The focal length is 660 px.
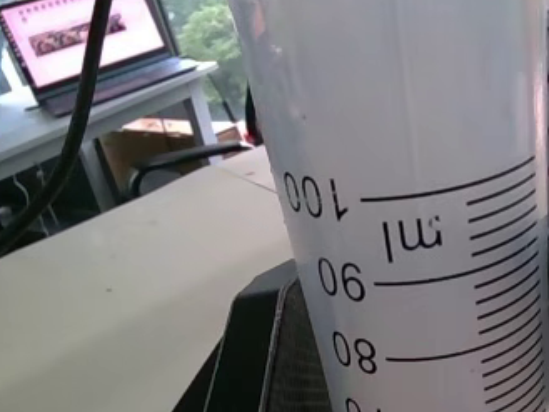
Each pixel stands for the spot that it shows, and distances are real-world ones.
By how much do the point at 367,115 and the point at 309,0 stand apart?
1.3 cm

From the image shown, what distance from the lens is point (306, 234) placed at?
77 millimetres

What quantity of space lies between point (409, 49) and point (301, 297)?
3.7cm

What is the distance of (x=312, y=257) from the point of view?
0.256 feet

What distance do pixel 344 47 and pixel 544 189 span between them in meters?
0.031

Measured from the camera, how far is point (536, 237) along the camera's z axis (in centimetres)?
7.4

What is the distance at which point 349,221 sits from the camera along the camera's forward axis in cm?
7.2

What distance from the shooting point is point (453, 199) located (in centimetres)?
6.8

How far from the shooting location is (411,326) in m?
0.074

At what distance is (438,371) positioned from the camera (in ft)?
0.250

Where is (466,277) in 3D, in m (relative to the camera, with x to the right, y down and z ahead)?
(0.022, 0.008, 0.071)

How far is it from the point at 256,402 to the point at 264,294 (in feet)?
0.064

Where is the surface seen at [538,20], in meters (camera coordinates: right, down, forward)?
(0.029, -0.021, 0.070)

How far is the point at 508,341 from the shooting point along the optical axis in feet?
0.250

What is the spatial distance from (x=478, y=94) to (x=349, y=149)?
15 millimetres

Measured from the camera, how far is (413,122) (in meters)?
0.067

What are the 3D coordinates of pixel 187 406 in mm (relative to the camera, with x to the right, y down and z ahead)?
(-9, 21, 70)

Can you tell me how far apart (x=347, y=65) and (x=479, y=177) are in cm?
1.8
